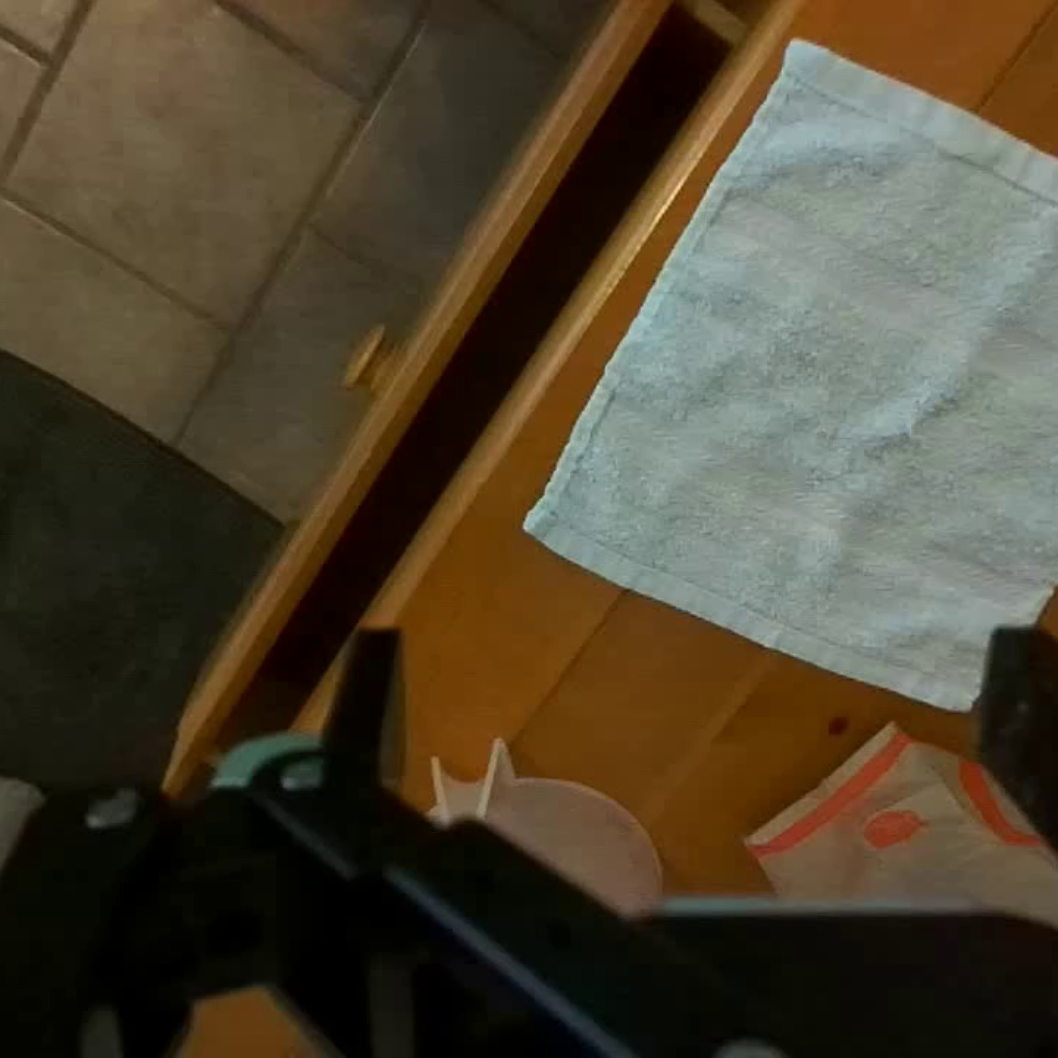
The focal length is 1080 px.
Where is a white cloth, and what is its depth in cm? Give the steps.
Pixel: (922, 350)
Endpoints: (761, 642), (1039, 151)
Span in the image = sqrt((1039 - 761)^2 + (642 - 151)^2) = 564 px
Real span ≈ 22.9 cm
Distance = focal length * real span / span in the image = 1080 * 22.9 / 564 = 43.9 cm
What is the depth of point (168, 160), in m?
1.235
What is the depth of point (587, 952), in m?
0.083
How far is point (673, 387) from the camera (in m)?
0.444
